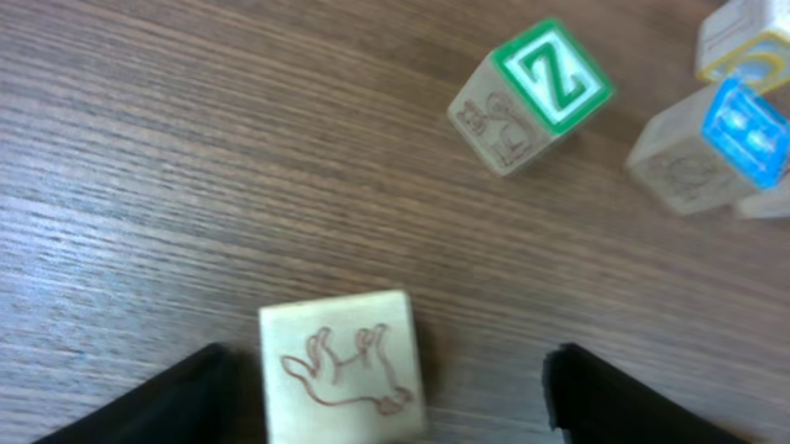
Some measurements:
Operator: In the camera's picture, would you move the gripper up or down to point at the cream cube at pixel 744,32? Use a full sentence.
Robot: To be aimed dead at the cream cube at pixel 744,32, I should move in my camera view up.
Operator: Distance from the jaw tips to the cream cube at pixel 744,32 along the approach axis? Use a full sentence.
Robot: The forward distance from the fingertips along the gripper's pointing direction to the cream cube at pixel 744,32 is 10.6 centimeters.
Operator: Right or left: which way to slide the gripper toward the cream cube at pixel 744,32? Use a full sentence.
Robot: With respect to the fingers, the cream cube at pixel 744,32 is located on the right.
